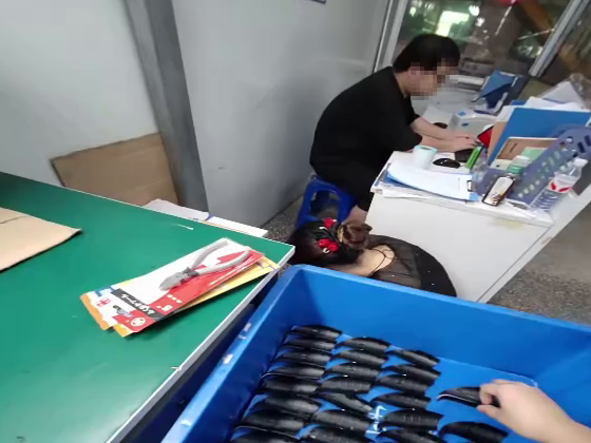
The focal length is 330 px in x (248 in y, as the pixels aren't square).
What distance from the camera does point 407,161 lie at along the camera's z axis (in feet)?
4.199

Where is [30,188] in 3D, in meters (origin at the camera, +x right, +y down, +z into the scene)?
(-0.485, -0.069, 0.696)

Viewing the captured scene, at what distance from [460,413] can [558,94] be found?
51.22 inches

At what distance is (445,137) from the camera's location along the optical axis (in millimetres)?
1736

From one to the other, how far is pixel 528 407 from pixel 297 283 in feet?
1.342

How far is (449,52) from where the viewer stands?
146.5cm

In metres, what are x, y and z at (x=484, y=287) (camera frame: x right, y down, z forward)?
(0.723, 0.333, 1.159)

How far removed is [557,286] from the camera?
1863mm

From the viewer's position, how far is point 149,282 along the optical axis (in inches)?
15.73

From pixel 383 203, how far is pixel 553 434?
0.929 metres

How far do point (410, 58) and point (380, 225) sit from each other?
953 mm

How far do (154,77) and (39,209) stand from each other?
639 mm

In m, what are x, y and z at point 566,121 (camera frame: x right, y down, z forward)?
(0.836, -0.400, 1.023)

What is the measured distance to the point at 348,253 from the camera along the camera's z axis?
0.767 m

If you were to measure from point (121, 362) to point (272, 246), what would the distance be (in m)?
0.288

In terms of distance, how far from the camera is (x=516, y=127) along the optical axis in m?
1.043

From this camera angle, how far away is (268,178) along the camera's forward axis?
2081 millimetres

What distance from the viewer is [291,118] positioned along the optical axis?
6.914 ft
